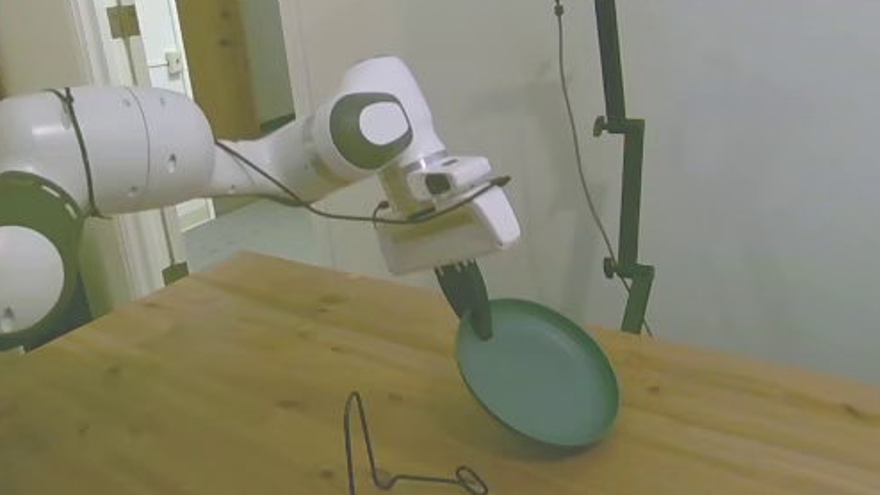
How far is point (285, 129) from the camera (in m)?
0.781
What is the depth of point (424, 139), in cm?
79.1
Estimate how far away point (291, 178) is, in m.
0.779
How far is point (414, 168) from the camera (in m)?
0.783
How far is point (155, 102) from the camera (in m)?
0.571
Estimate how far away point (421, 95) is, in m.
0.804
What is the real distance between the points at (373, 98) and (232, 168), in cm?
16.5
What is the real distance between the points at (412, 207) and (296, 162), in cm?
14.5
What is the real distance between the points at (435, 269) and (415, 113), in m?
0.190
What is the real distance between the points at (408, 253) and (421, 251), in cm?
2.2
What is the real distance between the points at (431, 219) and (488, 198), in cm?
8.7
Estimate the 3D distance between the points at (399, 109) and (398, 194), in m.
0.102
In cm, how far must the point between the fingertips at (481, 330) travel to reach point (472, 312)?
3.0
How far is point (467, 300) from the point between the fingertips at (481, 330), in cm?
4.4
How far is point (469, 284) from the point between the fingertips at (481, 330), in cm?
6.5
